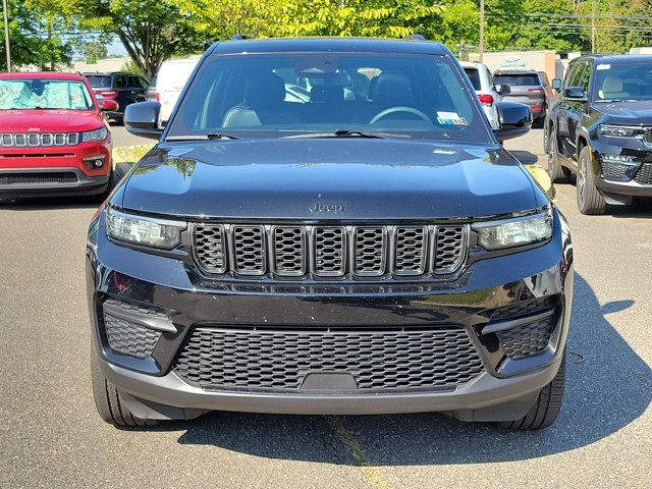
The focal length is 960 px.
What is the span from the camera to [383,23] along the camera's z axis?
69.9ft

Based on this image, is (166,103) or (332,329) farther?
(166,103)

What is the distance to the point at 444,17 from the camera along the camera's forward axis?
30.0 metres

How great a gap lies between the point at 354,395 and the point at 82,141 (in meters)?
8.53

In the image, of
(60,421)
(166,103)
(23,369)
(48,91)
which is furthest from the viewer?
(166,103)

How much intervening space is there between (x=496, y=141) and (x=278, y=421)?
5.77 feet

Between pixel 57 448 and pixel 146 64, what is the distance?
49991 mm

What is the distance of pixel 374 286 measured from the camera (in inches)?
139

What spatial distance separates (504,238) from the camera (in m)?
3.66

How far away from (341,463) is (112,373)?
3.30 ft

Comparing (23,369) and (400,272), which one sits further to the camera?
(23,369)

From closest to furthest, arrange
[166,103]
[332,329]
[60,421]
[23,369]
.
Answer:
[332,329]
[60,421]
[23,369]
[166,103]

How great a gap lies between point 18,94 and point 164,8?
38.0m

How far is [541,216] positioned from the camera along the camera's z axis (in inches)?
149

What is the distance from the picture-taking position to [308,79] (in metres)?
5.16

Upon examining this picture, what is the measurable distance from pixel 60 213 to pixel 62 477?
315 inches

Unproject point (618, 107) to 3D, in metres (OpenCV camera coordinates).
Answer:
(3.31, -1.55, 10.79)

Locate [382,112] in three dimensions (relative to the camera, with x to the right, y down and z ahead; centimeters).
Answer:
(30, -69, 501)

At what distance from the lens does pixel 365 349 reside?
3549 mm

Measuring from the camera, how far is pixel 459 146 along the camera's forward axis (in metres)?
4.60

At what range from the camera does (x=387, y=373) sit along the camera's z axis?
141 inches

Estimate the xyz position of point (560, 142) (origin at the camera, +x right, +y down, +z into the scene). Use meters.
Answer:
(3.15, -1.37, 12.81)

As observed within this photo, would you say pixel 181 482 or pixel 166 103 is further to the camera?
pixel 166 103
